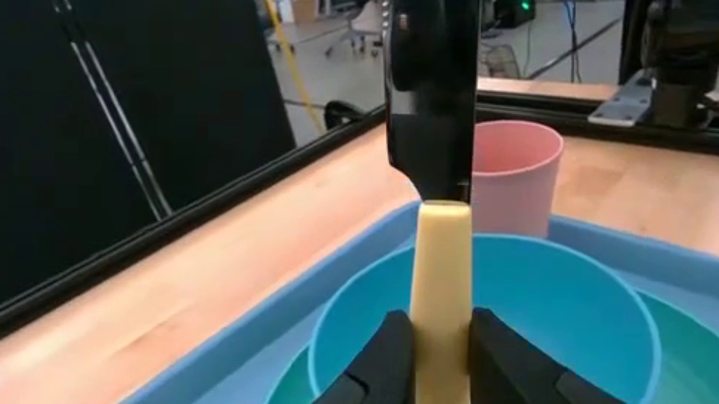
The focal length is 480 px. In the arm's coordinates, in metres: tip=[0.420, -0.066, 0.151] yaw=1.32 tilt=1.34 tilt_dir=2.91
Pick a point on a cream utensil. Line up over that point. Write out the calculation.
Cream utensil: pixel (441, 344)
Going straight down, the gripper lands at: (434, 326)
Offset right in the image ≈ 0.001 m
Offset up in the image ≈ -0.010 m
Image right, in the arm's axes = (cos(yaw), sin(yaw)) = (cos(1.32), sin(1.32)) = (0.248, 0.969)
Image up, in the arm's axes = (-sin(yaw), cos(yaw)) = (-0.969, 0.248)
Move = offset right * image right + offset up * image up = 0.001 * (0.248, 0.969) + (-0.010) * (-0.969, 0.248) = (0.010, -0.002) m
Target = tip + move = (0.420, -0.066) + (0.010, -0.002) = (0.430, -0.068) m
Length of the move = sqrt(0.010^2 + (-0.002)^2) = 0.010 m
Lined up before the move (within 0.02 m)? 0.010 < 0.02, so yes
